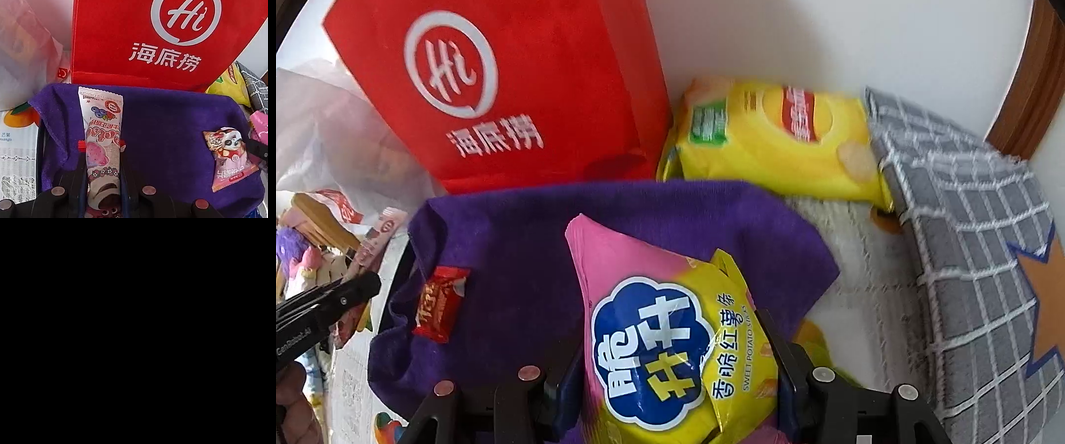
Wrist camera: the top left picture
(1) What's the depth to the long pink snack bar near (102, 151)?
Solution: 10.0 centimeters.
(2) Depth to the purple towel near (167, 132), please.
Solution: 25.5 centimeters.
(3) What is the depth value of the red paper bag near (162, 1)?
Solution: 14.4 centimeters.
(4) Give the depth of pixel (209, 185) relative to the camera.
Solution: 22.9 centimeters.
